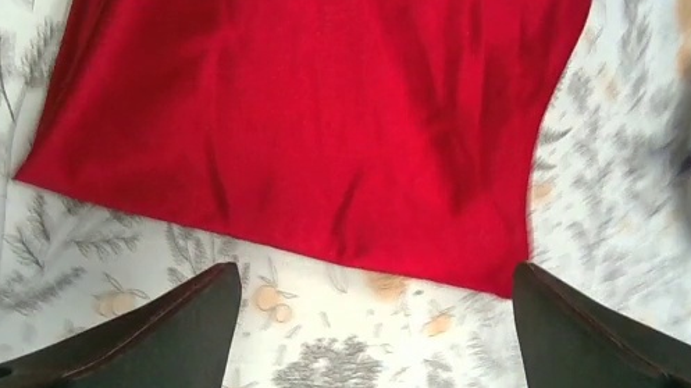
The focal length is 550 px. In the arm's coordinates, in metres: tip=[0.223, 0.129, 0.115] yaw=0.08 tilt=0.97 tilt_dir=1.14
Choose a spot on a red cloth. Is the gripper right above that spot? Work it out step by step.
Red cloth: pixel (312, 60)
Going straight down, the gripper lands at: (240, 236)
Gap right in the picture ≈ 0.033 m
Gap up in the picture ≈ 0.077 m
Picture right, in the arm's axes = (cos(yaw), sin(yaw)) = (cos(0.08), sin(0.08)) = (0.997, 0.080)
Picture up, in the arm's axes = (-sin(yaw), cos(yaw)) = (-0.080, 0.997)
Move = gap right × picture right + gap up × picture up = 0.033 × (0.997, 0.080) + 0.077 × (-0.080, 0.997) = (0.027, 0.079) m
New position = tip + move = (0.223, 0.129) + (0.027, 0.079) = (0.250, 0.208) m
Length of the move = √(0.027² + 0.079²) = 0.083 m
Lined up (within 0.02 m)? 0.083 ≥ 0.02, so no
